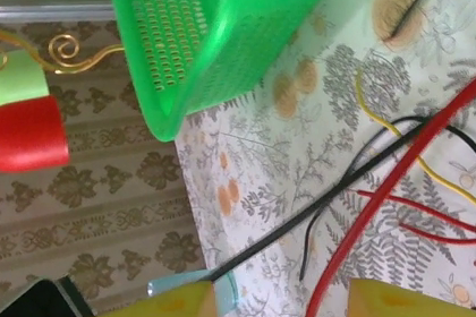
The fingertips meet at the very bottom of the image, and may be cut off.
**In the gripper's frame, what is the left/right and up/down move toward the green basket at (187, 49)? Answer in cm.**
Left 9.1 cm; down 4.2 cm.

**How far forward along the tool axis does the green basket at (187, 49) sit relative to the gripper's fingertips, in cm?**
About 38.2 cm.

